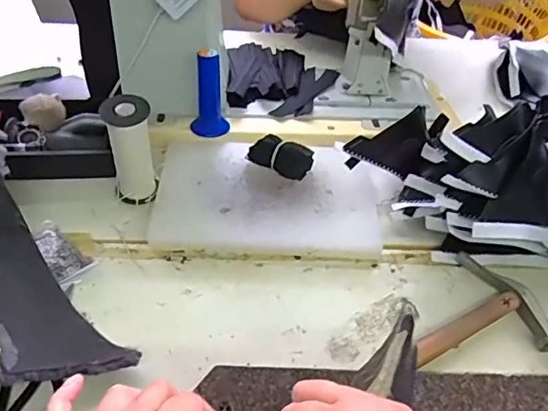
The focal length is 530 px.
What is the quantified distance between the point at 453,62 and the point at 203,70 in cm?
57.5

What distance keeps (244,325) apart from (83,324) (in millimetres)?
183

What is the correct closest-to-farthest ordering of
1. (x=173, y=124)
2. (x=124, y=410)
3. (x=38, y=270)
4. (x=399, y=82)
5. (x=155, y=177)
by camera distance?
(x=124, y=410), (x=38, y=270), (x=155, y=177), (x=173, y=124), (x=399, y=82)

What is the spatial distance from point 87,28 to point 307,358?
1.812 ft

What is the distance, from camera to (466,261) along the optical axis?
0.674 meters

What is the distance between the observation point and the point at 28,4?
1.068 metres

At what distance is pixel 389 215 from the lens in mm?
731

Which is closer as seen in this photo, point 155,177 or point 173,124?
point 155,177

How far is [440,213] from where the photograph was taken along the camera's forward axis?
2.239 feet

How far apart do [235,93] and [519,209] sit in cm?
44.9

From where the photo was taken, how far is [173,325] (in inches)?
24.02

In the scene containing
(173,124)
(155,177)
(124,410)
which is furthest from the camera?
(173,124)

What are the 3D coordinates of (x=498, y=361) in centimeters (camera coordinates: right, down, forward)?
(26.0, 18.1, 62.1)

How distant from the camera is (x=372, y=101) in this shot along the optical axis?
896 mm

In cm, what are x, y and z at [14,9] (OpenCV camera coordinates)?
(-51.5, -39.0, 104.1)

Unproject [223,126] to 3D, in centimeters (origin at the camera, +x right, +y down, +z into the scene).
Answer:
(-7.7, -12.1, 80.8)

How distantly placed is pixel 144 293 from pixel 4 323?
0.156 meters

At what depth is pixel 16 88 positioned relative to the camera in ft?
2.957

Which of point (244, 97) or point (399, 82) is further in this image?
point (399, 82)

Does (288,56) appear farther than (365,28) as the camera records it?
Yes

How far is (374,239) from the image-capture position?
691mm

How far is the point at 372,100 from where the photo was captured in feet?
2.936

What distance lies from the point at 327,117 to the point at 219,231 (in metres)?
0.295
